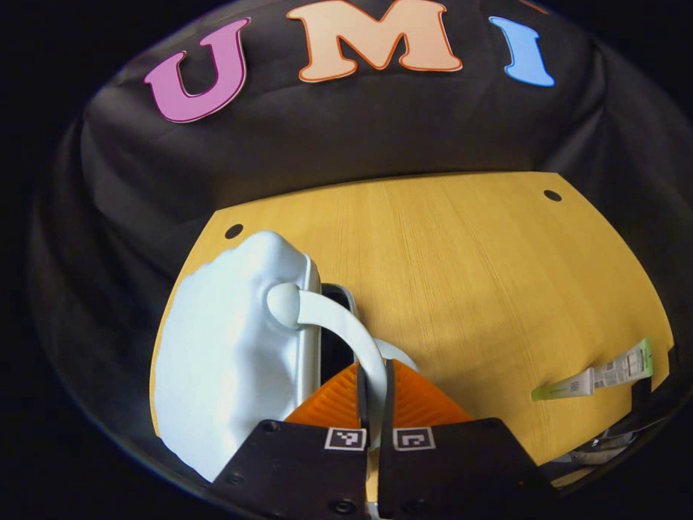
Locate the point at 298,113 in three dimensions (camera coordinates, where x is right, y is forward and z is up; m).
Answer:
(-0.105, 0.379, 0.321)

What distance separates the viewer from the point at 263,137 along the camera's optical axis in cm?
41.6

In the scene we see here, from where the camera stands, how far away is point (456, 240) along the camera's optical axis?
447 millimetres

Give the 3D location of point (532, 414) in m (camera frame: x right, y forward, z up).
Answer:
(0.262, 0.195, -0.262)

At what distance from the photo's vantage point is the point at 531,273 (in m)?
0.35

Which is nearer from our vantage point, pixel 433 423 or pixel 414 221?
pixel 433 423

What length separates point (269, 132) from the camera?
1.336 feet

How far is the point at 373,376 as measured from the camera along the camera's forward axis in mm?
113

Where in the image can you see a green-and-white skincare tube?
[597,379]

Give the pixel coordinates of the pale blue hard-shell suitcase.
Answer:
(223, 357)

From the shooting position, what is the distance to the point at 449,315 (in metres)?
0.35

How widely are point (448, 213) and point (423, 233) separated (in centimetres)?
9.3

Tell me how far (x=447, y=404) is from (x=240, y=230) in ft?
2.13

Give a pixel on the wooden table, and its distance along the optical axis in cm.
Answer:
[470, 267], 39.8 cm

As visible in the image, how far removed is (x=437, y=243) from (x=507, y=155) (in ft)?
1.12

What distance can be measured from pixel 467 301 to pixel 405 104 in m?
0.44

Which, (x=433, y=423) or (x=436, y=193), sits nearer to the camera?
(x=433, y=423)

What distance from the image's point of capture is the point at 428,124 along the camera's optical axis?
398 millimetres

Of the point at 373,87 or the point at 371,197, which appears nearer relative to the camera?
the point at 373,87

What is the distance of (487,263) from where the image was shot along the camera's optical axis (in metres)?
0.40
